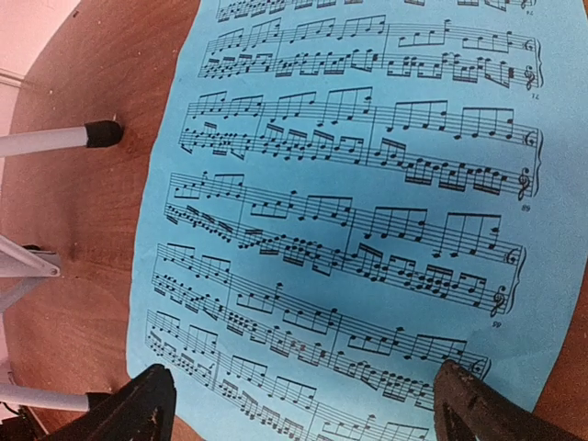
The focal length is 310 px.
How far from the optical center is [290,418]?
11.6 cm

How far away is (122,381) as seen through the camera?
18.1 cm

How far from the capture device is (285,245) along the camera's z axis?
12.4 centimetres

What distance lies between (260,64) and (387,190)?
0.09m

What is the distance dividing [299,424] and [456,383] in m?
0.07

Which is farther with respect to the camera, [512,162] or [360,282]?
[360,282]

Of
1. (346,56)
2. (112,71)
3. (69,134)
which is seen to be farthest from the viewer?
(112,71)

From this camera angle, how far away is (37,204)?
29.1 centimetres

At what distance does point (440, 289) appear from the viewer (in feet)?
0.31

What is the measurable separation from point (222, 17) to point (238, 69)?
47 millimetres

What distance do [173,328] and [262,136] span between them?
11.1cm

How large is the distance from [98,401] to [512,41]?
1.036 ft

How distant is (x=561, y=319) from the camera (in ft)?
0.25

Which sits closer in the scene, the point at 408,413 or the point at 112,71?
the point at 408,413

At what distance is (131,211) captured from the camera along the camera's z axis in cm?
17.7

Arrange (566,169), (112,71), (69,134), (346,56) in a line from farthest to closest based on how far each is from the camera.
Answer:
(112,71), (69,134), (346,56), (566,169)

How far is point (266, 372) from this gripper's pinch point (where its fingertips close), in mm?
38

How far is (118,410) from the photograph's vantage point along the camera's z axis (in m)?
0.06

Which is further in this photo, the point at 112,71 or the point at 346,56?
the point at 112,71

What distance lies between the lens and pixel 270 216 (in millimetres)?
128

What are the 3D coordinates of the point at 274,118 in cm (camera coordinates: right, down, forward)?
(-1.1, -4.4, 13.1)

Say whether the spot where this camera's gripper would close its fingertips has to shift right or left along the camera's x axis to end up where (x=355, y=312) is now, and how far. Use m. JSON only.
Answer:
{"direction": "right", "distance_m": 0.019}

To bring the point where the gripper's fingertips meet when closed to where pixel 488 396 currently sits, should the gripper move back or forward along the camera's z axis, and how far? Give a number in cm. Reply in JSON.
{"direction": "back", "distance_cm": 3.0}

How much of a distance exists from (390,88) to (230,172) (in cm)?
7.9

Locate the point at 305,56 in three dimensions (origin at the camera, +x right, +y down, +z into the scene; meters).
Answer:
(0.003, -0.072, 0.126)

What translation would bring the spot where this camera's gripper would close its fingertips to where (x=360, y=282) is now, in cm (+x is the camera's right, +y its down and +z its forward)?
(2.0, -3.2, 1.6)

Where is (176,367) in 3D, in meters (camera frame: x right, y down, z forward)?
(-0.068, 0.082, 0.151)
